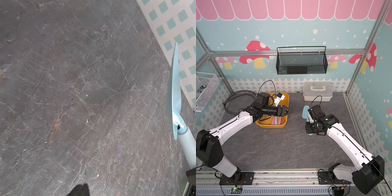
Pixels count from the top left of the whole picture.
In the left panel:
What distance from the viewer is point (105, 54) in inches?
17.05

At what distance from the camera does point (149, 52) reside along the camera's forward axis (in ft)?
1.765

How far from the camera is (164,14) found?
1.979 ft

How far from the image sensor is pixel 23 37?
343 millimetres

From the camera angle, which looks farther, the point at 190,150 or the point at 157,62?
the point at 157,62

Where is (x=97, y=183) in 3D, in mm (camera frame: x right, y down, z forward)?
(3, 143, 336)

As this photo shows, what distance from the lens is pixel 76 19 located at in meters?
0.415

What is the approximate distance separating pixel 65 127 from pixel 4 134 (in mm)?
82

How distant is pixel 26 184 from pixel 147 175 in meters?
0.242

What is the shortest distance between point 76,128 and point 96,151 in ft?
0.188

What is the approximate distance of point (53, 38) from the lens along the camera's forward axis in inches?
14.60

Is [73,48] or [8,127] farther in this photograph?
[73,48]

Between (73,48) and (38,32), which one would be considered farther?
(73,48)

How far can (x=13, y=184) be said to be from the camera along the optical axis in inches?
10.99

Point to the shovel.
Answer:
[175, 89]

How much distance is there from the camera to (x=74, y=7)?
0.419 metres

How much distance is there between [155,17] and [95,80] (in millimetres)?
406

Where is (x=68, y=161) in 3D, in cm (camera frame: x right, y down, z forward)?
(-4.3, 9.7, 32.2)
